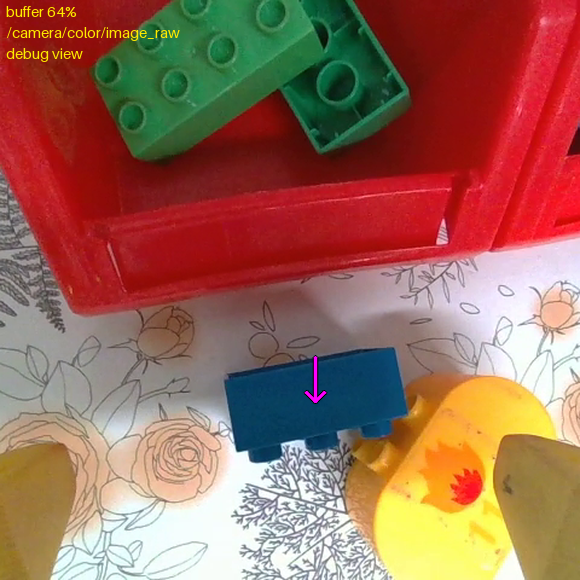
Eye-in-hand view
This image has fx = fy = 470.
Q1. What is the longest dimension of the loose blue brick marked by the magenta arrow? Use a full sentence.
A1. The physical length of the loose blue brick marked by the magenta arrow comes to roughly 4.8 centimetres.

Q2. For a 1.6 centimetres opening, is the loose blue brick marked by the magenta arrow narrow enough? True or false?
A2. False.

